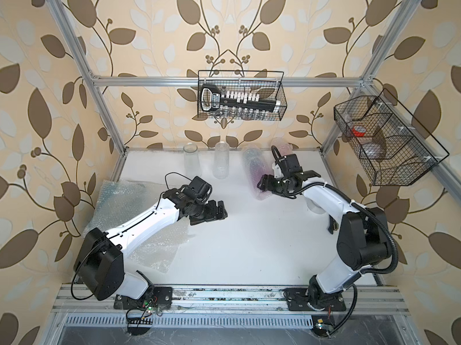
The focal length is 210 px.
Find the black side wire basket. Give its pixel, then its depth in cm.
(381, 132), 81.6 cm
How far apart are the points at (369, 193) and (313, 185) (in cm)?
52.0
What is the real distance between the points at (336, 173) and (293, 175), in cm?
66.6
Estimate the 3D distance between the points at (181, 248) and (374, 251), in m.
0.643
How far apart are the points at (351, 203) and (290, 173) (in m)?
0.236
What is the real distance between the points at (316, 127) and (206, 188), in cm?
81.2
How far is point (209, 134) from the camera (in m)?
1.189
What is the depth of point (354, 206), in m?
0.499
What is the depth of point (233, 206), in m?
1.038
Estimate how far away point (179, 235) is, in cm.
89.6
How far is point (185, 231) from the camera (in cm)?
89.9
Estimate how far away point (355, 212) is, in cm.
49.0
